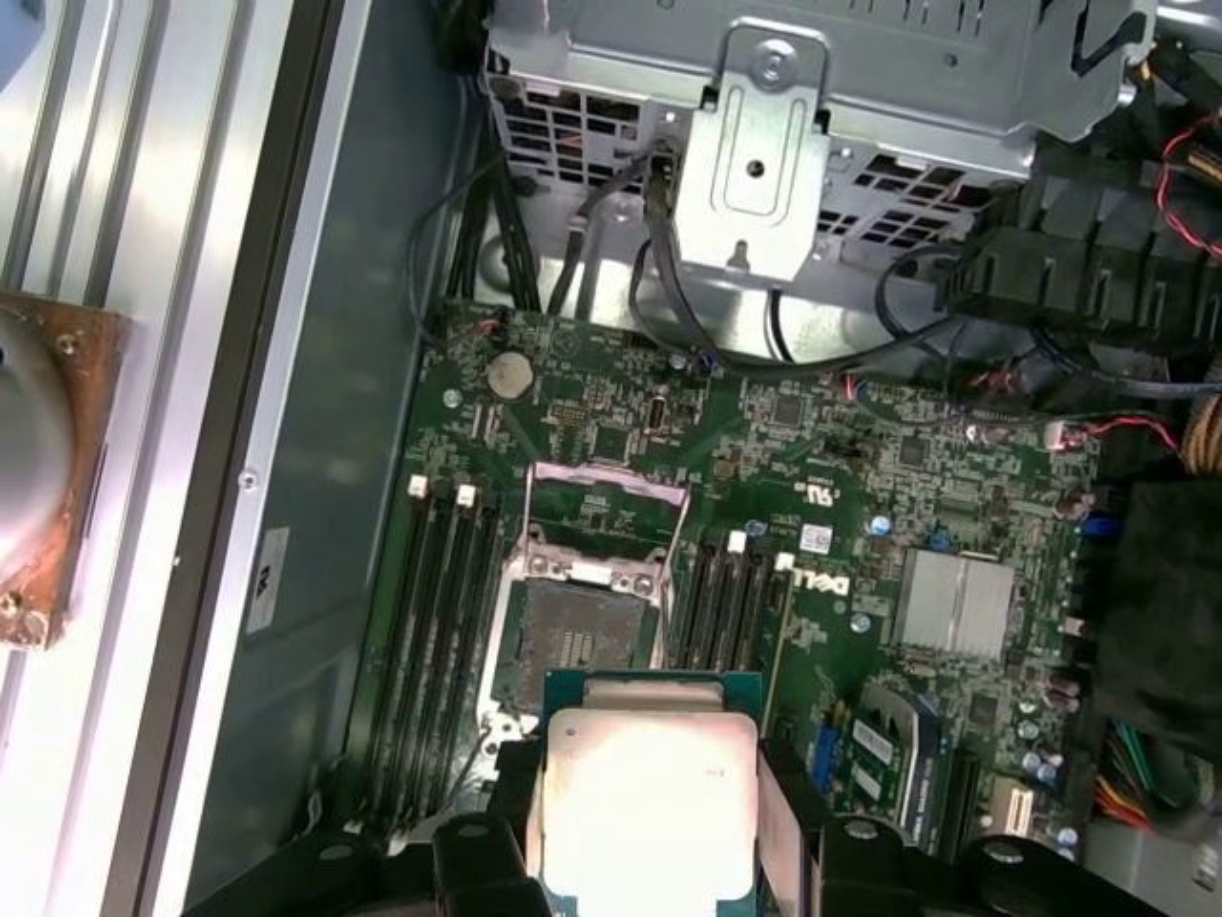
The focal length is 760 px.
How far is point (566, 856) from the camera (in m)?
0.150
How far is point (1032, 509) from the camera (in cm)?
33.6
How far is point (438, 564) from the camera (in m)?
0.327
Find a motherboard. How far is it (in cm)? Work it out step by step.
Pixel: (617, 505)
Endpoints: (385, 564), (1066, 597)
Span in pixels = sqrt((1066 - 385)^2 + (597 - 564)^2) = 682 px
Physical span ≈ 30.1 cm
Depth = focal length * physical span / span in pixels = 760 * 30.1 / 682 = 33.5 cm
